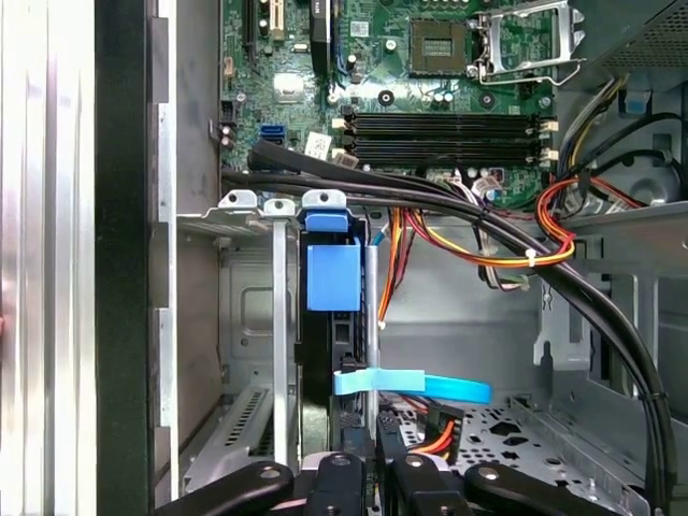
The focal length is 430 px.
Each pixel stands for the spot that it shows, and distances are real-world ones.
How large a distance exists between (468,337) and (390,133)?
16.5 centimetres

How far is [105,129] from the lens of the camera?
149mm

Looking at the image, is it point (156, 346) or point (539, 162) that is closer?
point (156, 346)

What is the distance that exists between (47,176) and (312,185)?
0.22 metres

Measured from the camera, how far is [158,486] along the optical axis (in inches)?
6.17

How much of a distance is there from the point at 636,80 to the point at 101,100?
348mm

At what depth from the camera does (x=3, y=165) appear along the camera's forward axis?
31.7 cm

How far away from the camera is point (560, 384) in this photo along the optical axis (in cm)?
30.9

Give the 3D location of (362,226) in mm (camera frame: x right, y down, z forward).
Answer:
(8, -16, 182)

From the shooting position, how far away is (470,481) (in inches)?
4.09

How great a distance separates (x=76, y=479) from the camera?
1.048 feet

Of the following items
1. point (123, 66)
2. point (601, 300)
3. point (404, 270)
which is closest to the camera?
point (123, 66)

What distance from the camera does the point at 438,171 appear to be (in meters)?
0.30

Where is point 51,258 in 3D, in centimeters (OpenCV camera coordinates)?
(-22.3, -0.3, 31.9)

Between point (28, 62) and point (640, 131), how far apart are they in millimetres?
470

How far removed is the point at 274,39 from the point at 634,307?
28.9cm

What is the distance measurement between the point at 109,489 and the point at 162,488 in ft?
0.06

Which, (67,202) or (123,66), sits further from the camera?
(67,202)

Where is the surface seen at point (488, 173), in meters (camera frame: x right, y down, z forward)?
(0.104, -0.064, 0.305)

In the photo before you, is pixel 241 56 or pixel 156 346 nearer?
pixel 156 346

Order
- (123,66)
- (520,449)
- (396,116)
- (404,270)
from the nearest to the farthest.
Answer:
(123,66) → (520,449) → (396,116) → (404,270)

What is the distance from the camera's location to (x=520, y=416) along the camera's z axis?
29.8cm

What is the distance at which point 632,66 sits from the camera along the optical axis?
28.5 centimetres
